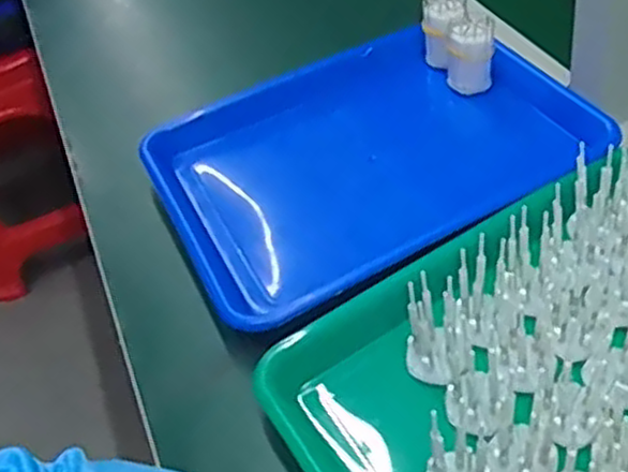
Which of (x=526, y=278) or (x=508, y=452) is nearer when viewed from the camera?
(x=508, y=452)

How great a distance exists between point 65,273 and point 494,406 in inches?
52.94

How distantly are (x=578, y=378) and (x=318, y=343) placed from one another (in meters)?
0.160

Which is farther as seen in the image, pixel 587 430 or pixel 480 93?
pixel 480 93

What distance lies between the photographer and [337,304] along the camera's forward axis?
1.652 feet

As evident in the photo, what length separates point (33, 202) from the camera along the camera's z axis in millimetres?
2060

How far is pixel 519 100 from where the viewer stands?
0.626 meters

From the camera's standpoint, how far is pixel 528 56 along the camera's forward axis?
25.68 inches

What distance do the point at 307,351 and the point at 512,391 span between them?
5.12 inches

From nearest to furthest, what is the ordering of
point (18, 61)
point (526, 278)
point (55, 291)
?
point (526, 278)
point (18, 61)
point (55, 291)

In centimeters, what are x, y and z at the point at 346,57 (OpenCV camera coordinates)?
(3.1, -16.7, 69.1)

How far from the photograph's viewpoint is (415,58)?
2.304ft

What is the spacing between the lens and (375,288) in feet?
1.641

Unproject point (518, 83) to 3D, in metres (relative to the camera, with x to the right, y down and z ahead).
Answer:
(0.178, -0.133, 0.636)

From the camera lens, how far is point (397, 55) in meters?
0.698

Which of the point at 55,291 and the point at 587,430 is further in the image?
the point at 55,291

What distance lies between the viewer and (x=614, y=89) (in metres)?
0.573

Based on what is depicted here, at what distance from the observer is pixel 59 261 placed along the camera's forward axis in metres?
1.652

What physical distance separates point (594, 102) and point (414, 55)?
185mm

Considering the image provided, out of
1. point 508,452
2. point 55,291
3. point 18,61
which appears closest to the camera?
point 508,452

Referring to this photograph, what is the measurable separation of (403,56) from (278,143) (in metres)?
0.147

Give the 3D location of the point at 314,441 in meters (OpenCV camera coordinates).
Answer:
(0.002, 0.123, 0.476)

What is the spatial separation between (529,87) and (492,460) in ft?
1.101
